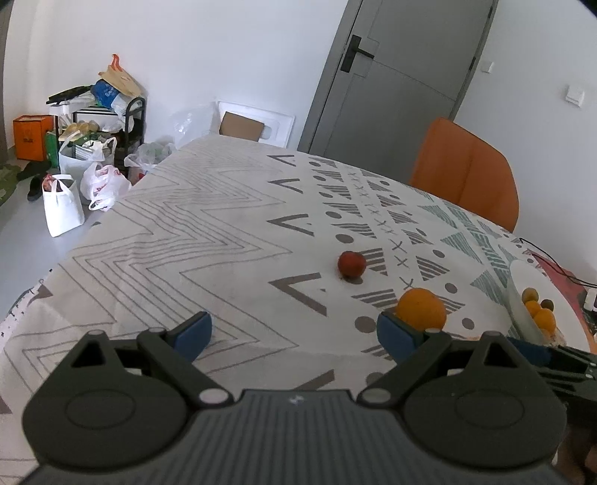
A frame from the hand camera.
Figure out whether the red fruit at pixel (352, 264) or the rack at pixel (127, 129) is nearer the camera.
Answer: the red fruit
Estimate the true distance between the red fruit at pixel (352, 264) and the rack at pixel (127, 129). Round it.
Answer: approximately 158 centimetres
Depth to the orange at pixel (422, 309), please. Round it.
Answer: approximately 18 centimetres
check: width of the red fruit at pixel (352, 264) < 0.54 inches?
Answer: no
